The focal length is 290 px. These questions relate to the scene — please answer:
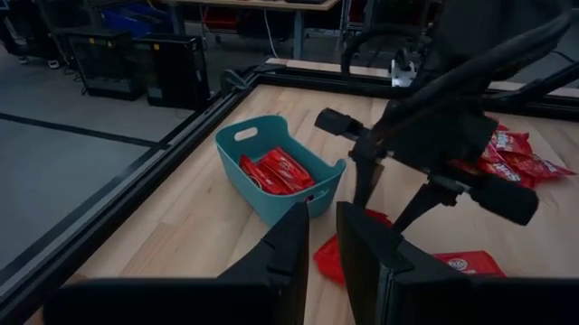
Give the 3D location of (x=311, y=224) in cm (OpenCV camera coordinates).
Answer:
(2.2, 6.5, 32.1)

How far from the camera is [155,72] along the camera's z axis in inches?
88.21

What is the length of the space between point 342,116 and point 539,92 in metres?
0.473

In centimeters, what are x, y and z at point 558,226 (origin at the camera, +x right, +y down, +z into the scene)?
(29.8, 6.8, 32.4)

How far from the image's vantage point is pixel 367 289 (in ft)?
0.238

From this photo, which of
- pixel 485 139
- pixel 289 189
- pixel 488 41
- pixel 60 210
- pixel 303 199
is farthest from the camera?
pixel 60 210

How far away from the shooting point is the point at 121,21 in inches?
105.43

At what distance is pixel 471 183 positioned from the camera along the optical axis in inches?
8.67

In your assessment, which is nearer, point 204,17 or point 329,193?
point 329,193

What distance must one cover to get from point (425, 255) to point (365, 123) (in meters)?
0.464

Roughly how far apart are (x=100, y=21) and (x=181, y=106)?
1.300 meters

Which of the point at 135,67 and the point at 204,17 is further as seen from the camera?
the point at 204,17

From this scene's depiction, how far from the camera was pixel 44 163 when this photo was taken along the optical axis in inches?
68.14

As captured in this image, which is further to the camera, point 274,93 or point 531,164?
point 274,93

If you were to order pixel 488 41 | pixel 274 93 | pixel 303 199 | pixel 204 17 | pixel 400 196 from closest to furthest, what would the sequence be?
pixel 488 41 → pixel 303 199 → pixel 400 196 → pixel 274 93 → pixel 204 17

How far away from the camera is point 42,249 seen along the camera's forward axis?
1238 mm

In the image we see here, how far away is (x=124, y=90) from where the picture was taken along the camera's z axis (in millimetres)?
2440

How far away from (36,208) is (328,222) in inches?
67.86

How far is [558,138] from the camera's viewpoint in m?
0.475

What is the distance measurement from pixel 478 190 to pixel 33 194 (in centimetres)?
197.8

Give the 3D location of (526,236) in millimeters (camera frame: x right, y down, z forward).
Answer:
(252, 77, 311)

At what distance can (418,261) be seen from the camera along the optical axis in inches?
2.47

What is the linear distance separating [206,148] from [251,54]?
301.8cm
